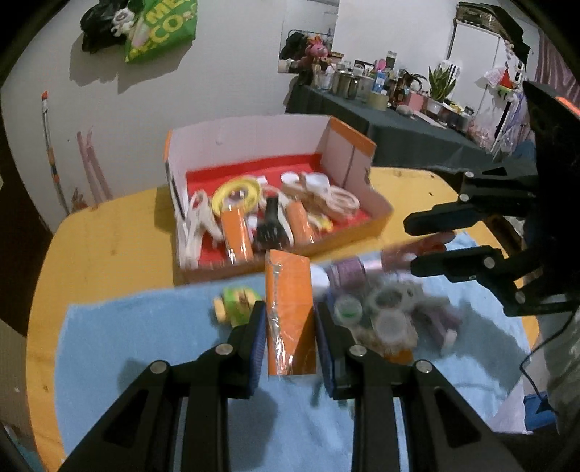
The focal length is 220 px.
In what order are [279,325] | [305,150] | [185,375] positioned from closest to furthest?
[185,375] < [279,325] < [305,150]

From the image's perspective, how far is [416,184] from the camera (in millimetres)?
451

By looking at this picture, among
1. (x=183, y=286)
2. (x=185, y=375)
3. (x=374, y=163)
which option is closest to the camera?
(x=185, y=375)

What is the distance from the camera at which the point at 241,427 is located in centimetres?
14.9

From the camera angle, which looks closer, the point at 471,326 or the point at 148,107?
the point at 471,326

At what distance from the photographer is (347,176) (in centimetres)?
35.6

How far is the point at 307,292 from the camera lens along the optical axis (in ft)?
0.401

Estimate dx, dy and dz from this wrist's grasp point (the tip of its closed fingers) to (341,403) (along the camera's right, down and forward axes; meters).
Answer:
(0.048, 0.107, 0.039)

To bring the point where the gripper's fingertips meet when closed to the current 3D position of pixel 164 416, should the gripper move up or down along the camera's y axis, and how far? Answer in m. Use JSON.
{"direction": "down", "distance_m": 0.016}

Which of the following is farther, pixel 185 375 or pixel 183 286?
pixel 183 286

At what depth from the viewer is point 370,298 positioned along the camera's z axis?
0.212 meters

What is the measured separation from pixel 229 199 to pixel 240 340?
0.796 feet

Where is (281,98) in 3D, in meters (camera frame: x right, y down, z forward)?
(-0.048, -0.844, 1.018)

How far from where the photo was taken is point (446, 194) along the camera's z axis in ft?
1.488

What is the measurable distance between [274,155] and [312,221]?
169 millimetres

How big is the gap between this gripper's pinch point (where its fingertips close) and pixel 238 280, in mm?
126

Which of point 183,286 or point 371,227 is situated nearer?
point 183,286

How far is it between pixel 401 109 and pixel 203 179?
954mm

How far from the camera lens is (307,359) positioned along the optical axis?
0.107 meters

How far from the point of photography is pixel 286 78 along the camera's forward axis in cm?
92.1

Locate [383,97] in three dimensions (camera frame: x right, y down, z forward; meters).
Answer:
(0.395, -0.653, 0.715)

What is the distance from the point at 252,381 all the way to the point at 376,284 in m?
0.189

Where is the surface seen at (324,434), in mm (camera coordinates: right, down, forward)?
(31, 166, 150)

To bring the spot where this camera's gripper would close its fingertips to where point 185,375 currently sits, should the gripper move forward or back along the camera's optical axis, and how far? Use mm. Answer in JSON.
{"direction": "back", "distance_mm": 64}

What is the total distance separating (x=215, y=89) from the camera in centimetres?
84.9

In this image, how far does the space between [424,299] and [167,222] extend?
1.180ft

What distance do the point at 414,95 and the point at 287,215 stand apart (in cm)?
124.8
